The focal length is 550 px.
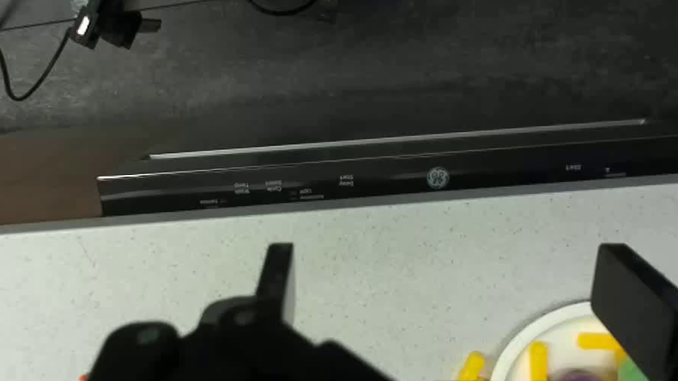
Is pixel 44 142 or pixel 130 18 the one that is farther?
pixel 44 142

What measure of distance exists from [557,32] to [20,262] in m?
1.182

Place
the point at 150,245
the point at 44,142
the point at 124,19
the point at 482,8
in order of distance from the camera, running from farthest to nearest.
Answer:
the point at 482,8 > the point at 44,142 > the point at 124,19 > the point at 150,245

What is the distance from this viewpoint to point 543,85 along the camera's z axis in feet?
4.247

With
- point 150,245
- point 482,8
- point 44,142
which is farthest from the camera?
point 482,8

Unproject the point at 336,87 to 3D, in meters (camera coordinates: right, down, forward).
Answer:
(-0.006, -0.240, 1.297)

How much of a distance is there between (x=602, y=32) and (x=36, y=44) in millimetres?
1291

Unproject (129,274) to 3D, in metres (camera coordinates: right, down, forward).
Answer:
(-0.178, 0.072, 0.468)

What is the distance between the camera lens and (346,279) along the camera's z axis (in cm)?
47.5

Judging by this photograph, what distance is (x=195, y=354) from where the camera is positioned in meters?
0.112

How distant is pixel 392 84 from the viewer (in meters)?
1.295

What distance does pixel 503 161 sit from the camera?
18.93 inches

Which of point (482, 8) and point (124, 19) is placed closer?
point (124, 19)

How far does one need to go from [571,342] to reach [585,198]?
0.129 meters

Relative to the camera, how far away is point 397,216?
46.0 centimetres

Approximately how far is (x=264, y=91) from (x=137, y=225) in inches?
34.80

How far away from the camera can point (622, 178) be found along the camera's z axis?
18.65 inches

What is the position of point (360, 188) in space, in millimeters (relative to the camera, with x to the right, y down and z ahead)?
(19, -1, 488)

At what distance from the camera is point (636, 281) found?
0.136 metres

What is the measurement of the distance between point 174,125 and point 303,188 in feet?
3.025

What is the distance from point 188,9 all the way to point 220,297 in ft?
3.130

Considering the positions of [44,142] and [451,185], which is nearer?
[451,185]

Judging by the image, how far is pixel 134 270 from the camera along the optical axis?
18.37 inches
